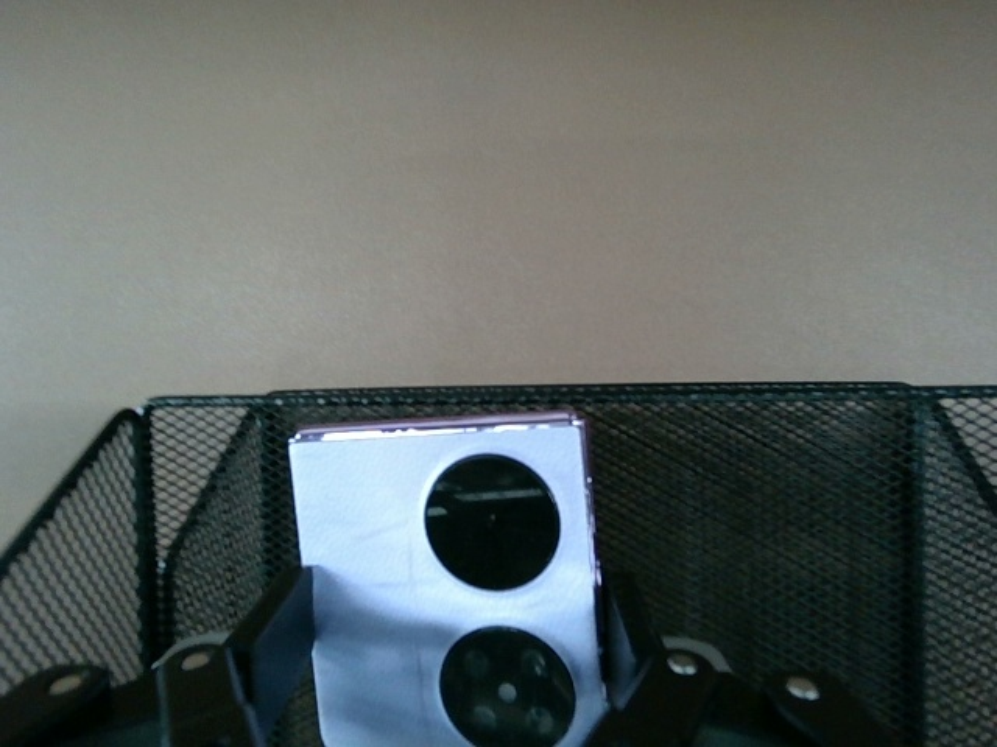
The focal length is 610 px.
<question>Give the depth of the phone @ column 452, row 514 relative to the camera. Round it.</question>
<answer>about 6 inches</answer>
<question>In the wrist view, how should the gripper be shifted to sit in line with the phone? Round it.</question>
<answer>left: 0 inches / up: 1 inch</answer>
